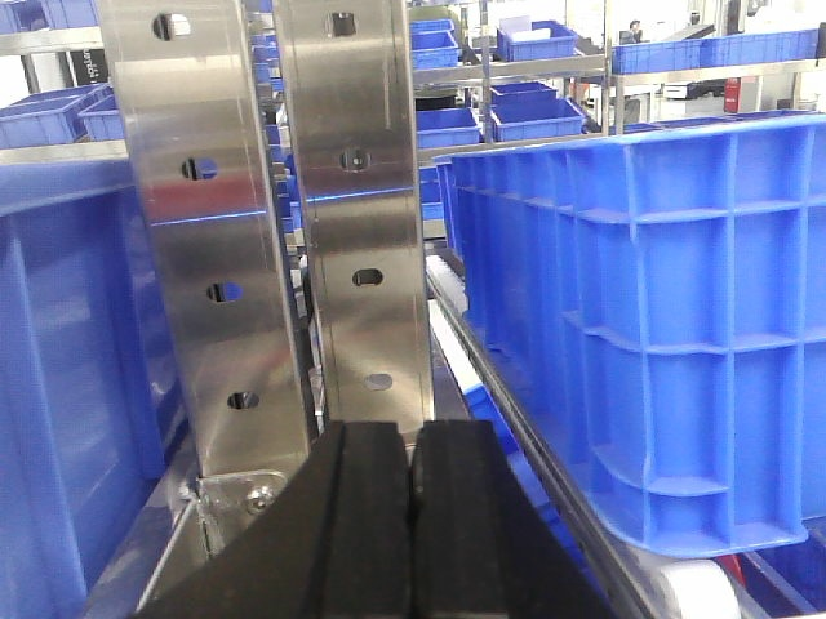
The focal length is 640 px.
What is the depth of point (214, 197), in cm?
24.2
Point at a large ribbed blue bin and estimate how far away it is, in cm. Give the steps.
Position in the image: (658, 324)
Edge pixels: (632, 135), (676, 555)
Apparent span = √((676 - 632)² + (555 - 135)²) = 422 px
Physical span ≈ 15.6 cm
Depth = focal length · physical span / apparent span = 640 · 15.6 / 422 = 23.7 cm
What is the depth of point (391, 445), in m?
0.10
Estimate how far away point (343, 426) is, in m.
0.11
